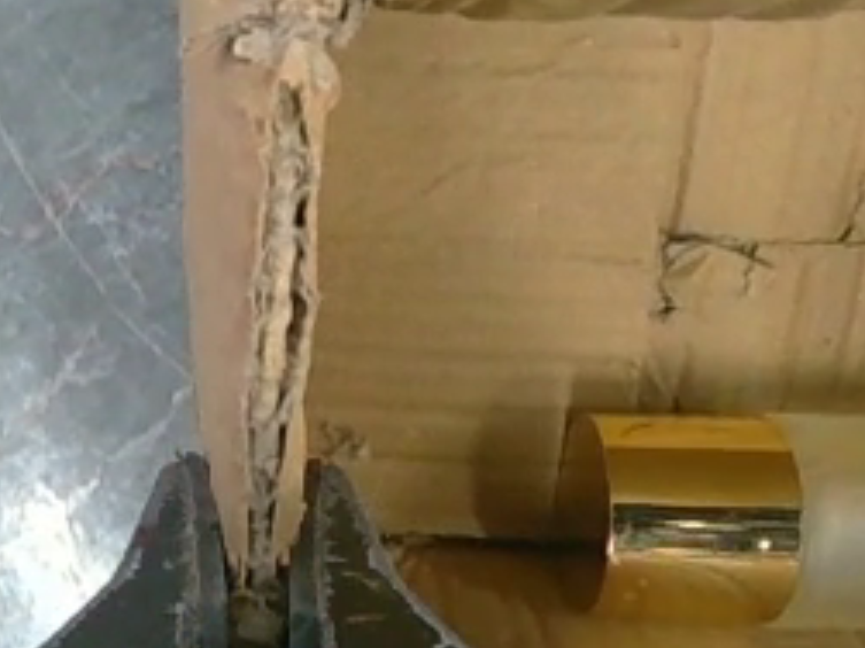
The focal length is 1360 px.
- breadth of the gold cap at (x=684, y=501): 4.8 centimeters
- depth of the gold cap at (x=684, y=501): 25.5 centimeters
